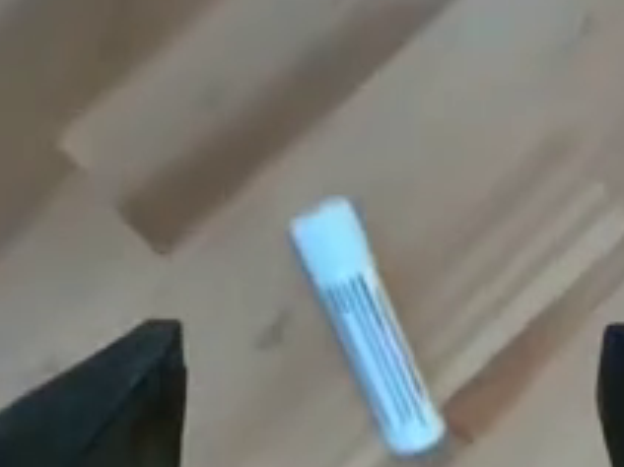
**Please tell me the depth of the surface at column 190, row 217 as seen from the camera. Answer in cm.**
Roughly 27.4 cm

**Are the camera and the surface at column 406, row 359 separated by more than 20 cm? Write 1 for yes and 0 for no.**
1

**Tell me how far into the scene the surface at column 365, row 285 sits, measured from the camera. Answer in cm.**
Roughly 26.5 cm

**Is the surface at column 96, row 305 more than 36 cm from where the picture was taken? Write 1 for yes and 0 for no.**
0

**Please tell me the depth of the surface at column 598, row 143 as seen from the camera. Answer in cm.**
Roughly 28.9 cm

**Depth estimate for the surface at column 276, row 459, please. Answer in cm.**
Roughly 28.7 cm

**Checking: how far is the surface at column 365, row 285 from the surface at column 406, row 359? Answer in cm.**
Roughly 2.6 cm

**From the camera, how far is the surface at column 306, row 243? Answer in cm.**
Roughly 26.6 cm

